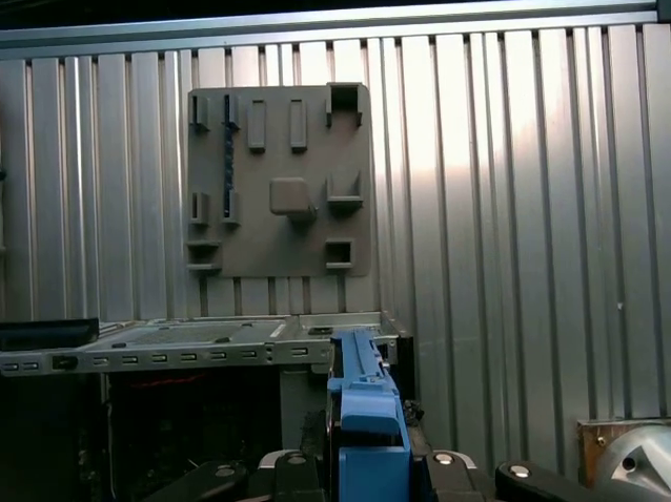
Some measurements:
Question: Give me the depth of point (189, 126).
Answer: 0.472 m

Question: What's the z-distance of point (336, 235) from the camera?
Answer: 0.466 m

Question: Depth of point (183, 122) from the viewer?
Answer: 0.480 m

